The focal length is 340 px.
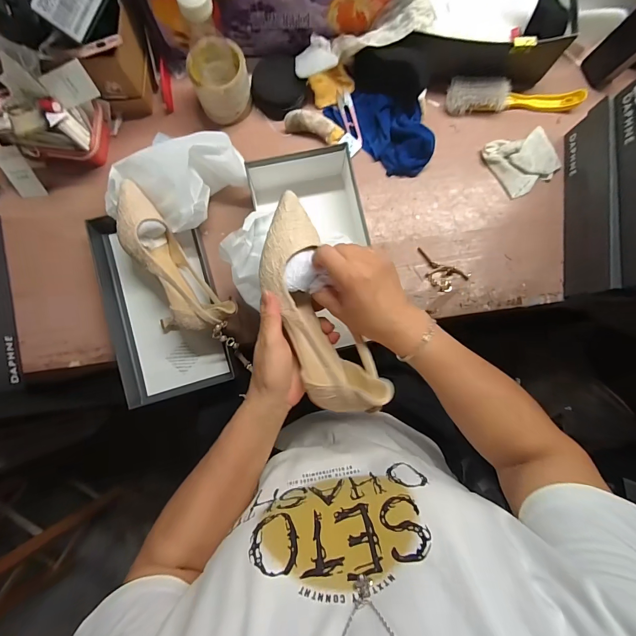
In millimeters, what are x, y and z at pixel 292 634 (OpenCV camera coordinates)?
(-15, 188, 203)

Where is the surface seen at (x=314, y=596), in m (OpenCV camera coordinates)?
(-0.002, 0.183, 0.224)

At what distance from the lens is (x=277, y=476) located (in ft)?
1.20

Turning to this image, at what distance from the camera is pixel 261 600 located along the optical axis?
0.22m

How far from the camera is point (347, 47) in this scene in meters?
0.54

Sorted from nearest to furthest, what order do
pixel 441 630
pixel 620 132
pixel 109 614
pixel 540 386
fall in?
pixel 441 630 < pixel 109 614 < pixel 620 132 < pixel 540 386

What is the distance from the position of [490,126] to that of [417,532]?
2.158 feet

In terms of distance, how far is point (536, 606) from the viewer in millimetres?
197

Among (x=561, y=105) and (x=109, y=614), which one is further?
(x=561, y=105)

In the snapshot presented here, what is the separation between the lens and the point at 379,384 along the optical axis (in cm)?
33.8

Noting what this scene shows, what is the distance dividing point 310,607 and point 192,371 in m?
0.40

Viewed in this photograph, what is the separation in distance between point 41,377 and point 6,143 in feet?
2.39

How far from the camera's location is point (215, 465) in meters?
0.35

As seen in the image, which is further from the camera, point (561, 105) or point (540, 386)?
point (540, 386)

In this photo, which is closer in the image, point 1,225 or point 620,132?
point 620,132

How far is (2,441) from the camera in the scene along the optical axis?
0.90 metres

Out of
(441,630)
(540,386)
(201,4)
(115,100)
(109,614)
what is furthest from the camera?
(540,386)

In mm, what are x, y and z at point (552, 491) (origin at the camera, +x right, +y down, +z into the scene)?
(189, 140, 276)

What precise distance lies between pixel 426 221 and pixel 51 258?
65.1 centimetres

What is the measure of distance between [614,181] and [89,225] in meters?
0.79

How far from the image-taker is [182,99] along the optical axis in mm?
606

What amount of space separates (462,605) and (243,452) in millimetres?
225

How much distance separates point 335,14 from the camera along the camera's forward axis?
0.53 m
